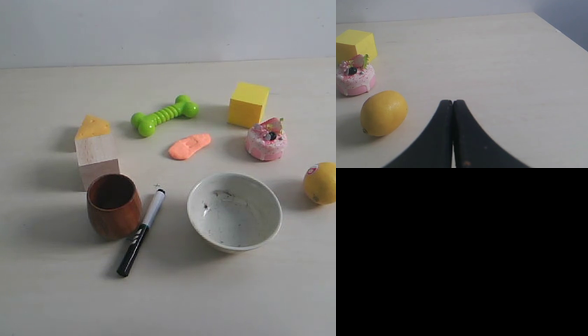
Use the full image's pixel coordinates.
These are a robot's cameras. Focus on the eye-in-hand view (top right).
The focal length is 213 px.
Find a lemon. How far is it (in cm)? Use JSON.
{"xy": [384, 112], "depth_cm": 28.4}
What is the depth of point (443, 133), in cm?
8.2
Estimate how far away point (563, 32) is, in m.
0.77
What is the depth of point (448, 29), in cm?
61.2
